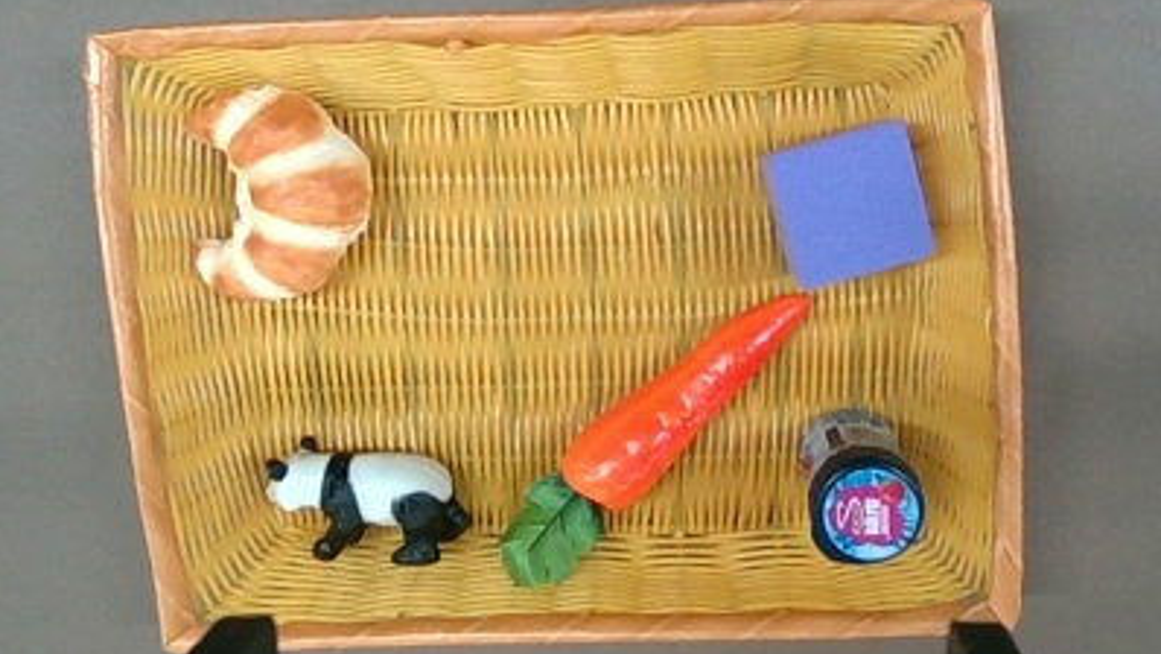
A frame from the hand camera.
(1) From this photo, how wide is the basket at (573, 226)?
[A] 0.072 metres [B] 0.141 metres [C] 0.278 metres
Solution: [C]
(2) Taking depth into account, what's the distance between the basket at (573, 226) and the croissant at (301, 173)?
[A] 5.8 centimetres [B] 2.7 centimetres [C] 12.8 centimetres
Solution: [C]
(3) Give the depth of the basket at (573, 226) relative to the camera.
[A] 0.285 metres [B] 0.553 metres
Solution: [B]
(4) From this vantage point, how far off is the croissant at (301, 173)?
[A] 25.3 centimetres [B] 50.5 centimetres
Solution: [B]
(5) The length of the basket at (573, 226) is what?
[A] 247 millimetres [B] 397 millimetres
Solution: [B]
